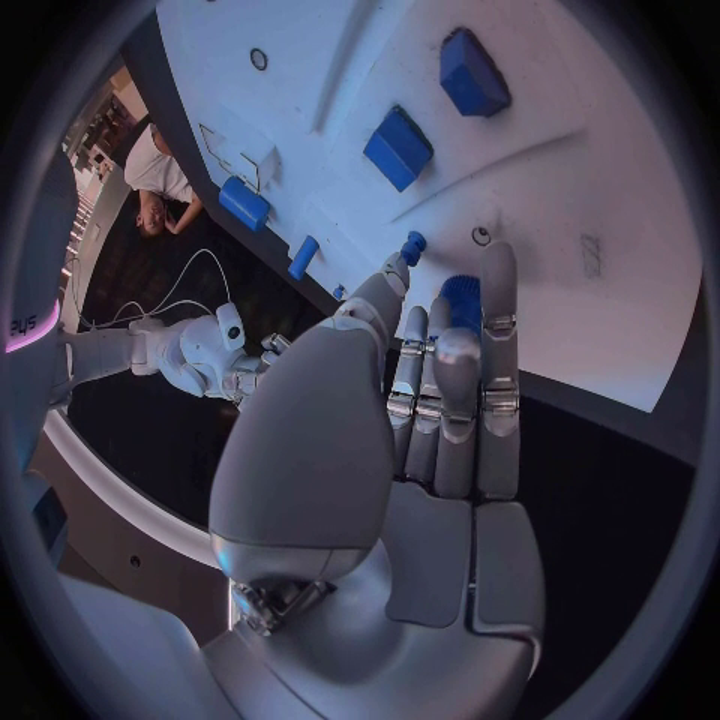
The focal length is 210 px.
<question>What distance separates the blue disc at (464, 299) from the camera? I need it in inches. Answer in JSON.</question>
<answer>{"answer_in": 4.8}</answer>
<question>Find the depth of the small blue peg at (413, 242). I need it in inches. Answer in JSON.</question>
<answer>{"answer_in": 4.7}</answer>
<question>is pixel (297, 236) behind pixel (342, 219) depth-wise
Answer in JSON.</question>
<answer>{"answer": true}</answer>
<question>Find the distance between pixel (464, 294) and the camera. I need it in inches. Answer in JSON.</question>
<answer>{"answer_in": 4.8}</answer>
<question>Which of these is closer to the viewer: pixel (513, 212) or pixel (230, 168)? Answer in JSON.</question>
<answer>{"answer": "pixel (513, 212)"}</answer>
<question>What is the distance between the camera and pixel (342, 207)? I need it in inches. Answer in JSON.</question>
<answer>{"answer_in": 5.6}</answer>
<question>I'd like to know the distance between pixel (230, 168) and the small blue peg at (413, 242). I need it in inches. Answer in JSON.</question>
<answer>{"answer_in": 7.5}</answer>
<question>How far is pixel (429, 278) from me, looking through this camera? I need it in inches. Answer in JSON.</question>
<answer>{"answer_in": 6.0}</answer>
